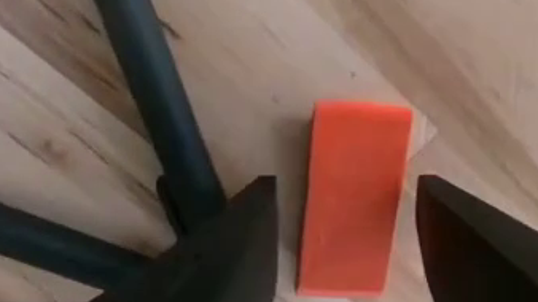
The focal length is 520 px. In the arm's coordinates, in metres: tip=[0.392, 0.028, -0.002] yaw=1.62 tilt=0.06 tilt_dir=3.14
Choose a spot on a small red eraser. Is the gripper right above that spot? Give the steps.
Small red eraser: at (355, 197)
Spot straight below the gripper: (355, 192)
Error right in the picture ≈ 0.000 m
Error up in the picture ≈ -0.002 m
Picture right, in the arm's axes = (cos(yaw), sin(yaw)) = (cos(1.62), sin(1.62)) = (-0.049, 0.999)
Picture up, in the arm's axes = (-sin(yaw), cos(yaw)) = (-0.999, -0.049)
Move = error right × picture right + error up × picture up = 0.000 × (-0.049, 0.999) + (-0.002) × (-0.999, -0.049) = (0.002, 0.000) m
Target = tip + move = (0.392, 0.028) + (0.002, 0.000) = (0.394, 0.028) m
Length of the move = √(0.002² + 0.000²) = 0.002 m
Lined up (within 0.02 m)? 0.002 < 0.02, so yes
